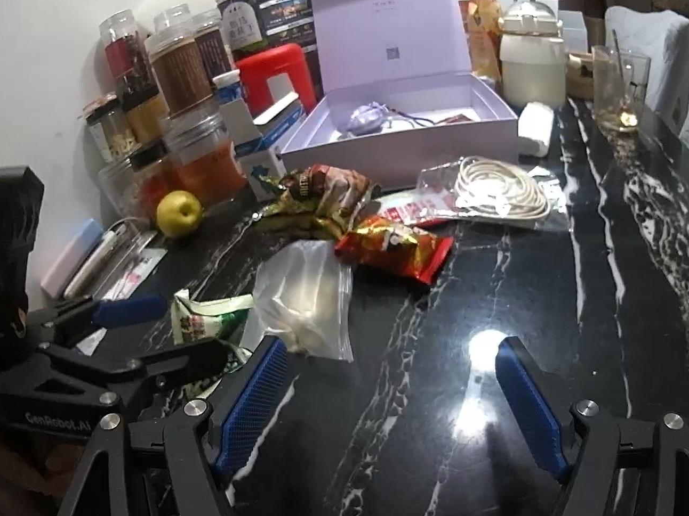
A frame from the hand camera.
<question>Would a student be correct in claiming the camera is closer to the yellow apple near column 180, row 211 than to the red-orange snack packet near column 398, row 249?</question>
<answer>no</answer>
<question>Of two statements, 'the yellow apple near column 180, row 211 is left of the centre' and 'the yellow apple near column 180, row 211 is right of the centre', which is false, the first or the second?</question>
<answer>the second</answer>
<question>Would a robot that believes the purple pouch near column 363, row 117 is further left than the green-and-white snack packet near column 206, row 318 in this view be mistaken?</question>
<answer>yes</answer>
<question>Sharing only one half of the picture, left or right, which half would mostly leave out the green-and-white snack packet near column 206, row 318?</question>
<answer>right</answer>
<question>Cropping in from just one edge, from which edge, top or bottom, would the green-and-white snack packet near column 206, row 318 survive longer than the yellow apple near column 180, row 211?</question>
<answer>top</answer>
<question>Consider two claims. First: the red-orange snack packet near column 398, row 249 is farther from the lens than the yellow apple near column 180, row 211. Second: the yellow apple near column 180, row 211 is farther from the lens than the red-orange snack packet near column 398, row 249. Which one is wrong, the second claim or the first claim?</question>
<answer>the first claim</answer>
